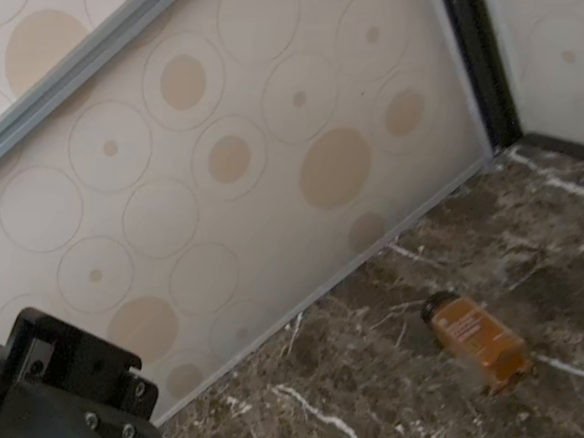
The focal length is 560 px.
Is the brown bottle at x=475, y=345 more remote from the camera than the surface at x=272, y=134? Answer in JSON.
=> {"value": false}
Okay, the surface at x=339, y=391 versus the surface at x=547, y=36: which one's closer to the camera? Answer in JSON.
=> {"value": "surface at x=339, y=391"}
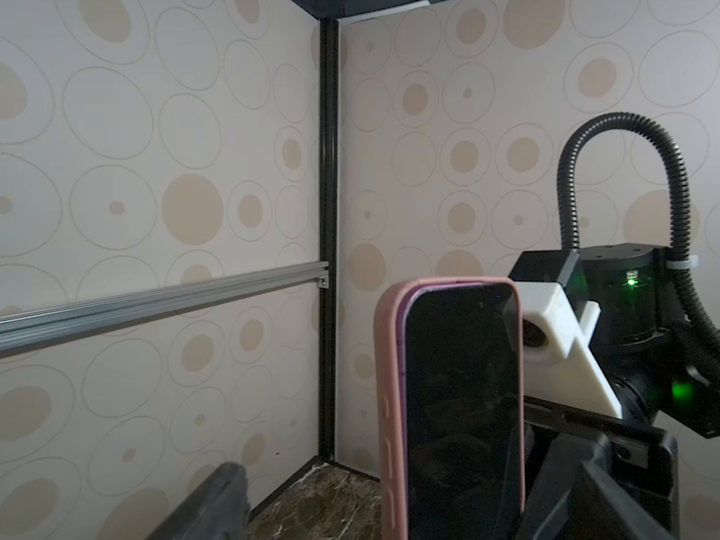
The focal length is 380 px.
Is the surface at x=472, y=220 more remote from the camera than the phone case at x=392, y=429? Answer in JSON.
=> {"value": true}
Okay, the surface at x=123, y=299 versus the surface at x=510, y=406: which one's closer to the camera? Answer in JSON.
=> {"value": "surface at x=510, y=406"}
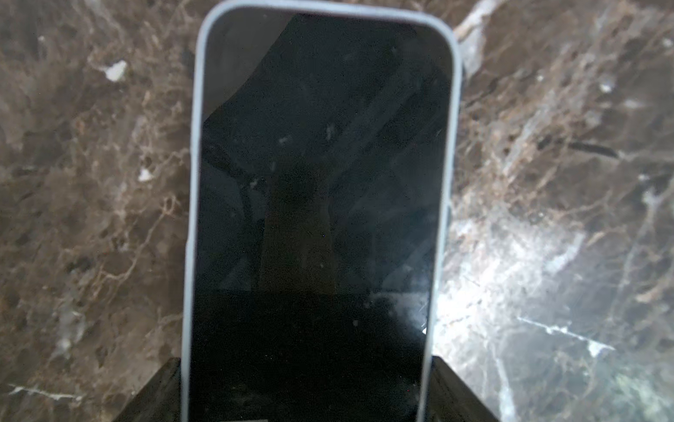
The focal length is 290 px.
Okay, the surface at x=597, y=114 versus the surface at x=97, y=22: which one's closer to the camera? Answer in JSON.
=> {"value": "surface at x=97, y=22"}
